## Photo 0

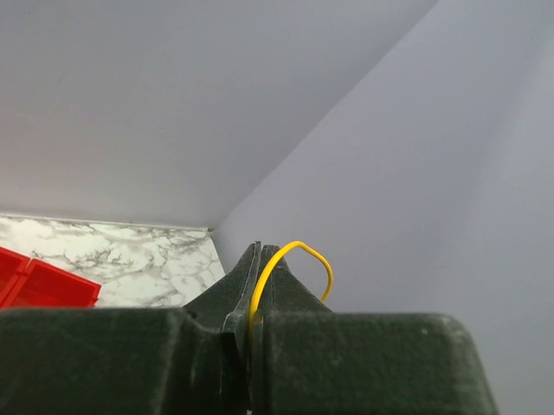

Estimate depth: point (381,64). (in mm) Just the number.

765

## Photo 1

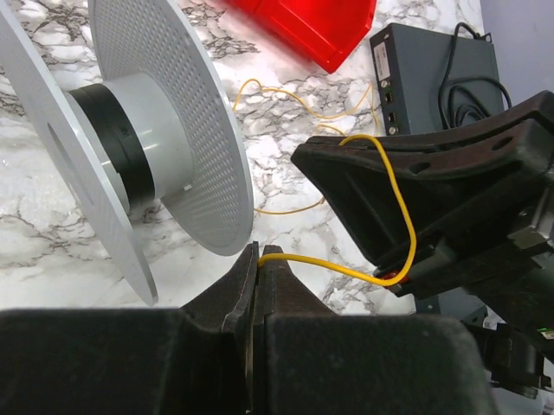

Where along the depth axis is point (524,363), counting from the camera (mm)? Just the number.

436

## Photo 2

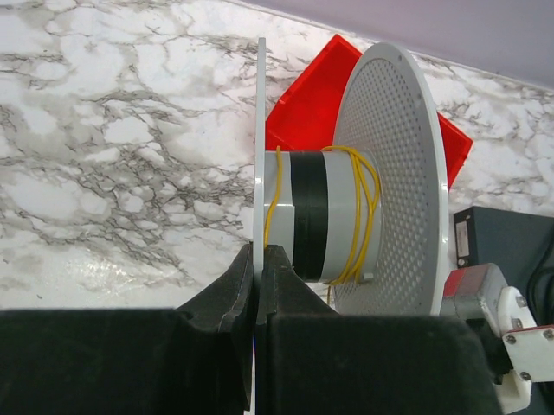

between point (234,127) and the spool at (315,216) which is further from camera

point (234,127)

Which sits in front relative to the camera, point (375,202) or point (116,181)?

point (375,202)

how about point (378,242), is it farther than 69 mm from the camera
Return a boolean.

True

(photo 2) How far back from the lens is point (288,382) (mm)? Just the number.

31

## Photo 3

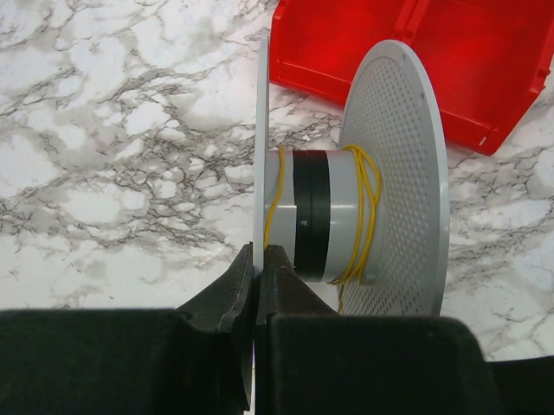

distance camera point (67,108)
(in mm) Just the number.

439

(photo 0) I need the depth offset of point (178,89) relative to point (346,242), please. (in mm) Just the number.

-177

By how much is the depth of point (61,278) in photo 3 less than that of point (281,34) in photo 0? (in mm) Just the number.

204

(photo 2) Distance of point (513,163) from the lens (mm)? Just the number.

575

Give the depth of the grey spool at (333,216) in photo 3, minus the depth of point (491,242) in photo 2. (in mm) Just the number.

-295

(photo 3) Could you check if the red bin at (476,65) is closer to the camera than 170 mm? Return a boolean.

False

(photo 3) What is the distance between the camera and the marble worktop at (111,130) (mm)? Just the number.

423

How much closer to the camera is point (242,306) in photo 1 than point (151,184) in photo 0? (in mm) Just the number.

703

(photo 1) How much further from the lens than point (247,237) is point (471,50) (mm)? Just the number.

367

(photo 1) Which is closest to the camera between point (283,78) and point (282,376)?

point (282,376)

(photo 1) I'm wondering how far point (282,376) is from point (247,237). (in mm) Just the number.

177

